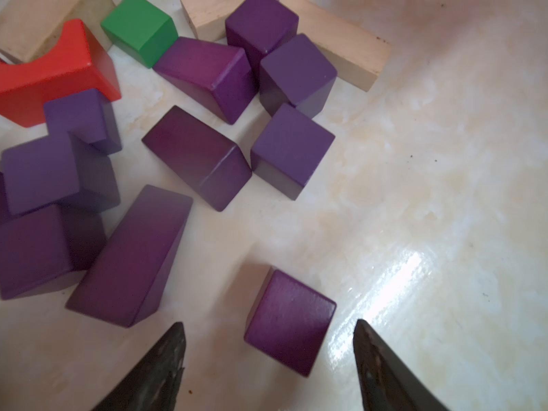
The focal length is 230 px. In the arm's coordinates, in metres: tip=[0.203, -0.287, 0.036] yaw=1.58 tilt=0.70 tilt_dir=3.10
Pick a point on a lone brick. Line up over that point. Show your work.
Lone brick: at (288, 322)
Spot straight below the gripper: (266, 330)
Gap right in the picture ≈ 0.008 m
Gap up in the picture ≈ 0.003 m
Picture right, in the arm's axes = (cos(yaw), sin(yaw)) = (cos(1.58), sin(1.58)) = (-0.009, 1.000)
Picture up, in the arm's axes = (-sin(yaw), cos(yaw)) = (-1.000, -0.009)
Move = gap right × picture right + gap up × picture up = 0.008 × (-0.009, 1.000) + 0.003 × (-1.000, -0.009) = (-0.003, 0.008) m
Target = tip + move = (0.203, -0.287) + (-0.003, 0.008) = (0.200, -0.279) m
Length of the move = √((-0.003)² + 0.008²) = 0.009 m
Already lined up (within 0.02 m)? 0.009 < 0.02, so yes
